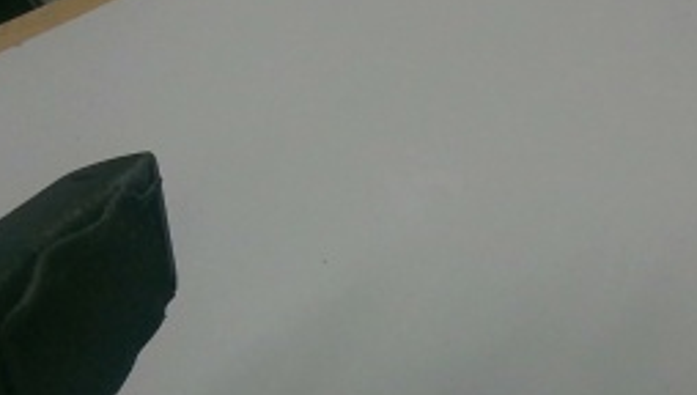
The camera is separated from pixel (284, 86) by 0.271 m.
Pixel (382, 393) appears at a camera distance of 0.155 m.
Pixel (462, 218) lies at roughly 0.192 m from the camera.
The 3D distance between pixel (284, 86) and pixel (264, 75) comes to 0.017 m.
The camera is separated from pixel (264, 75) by 0.282 m.
